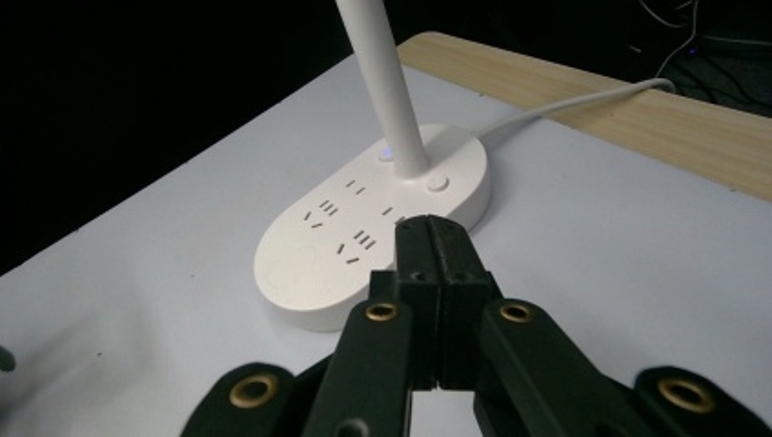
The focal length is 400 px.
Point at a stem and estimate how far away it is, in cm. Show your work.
Location: (383, 82)
Edges: (369, 91), (405, 79)
Size in the image = √((405 - 369)² + (91 - 79)²) = 38 px
Actual size ≈ 2.2 cm
Distance = focal length × actual size / size in the image = 400 × 2.2 / 38 = 23.2 cm
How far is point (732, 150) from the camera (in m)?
0.257
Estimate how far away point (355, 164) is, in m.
0.298
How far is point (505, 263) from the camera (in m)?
0.240
